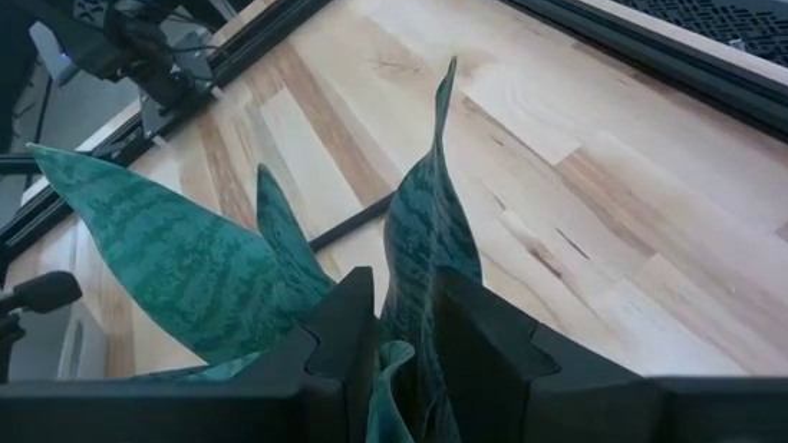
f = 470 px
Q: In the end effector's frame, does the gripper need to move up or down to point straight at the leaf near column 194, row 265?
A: Down
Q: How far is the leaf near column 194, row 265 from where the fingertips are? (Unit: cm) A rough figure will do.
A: Around 8 cm
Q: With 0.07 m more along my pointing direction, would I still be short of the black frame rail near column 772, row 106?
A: Yes
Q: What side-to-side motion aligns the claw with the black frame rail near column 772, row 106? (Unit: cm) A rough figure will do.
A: 23 cm right
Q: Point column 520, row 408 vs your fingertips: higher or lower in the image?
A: Lower
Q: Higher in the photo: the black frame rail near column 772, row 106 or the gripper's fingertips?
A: The black frame rail near column 772, row 106
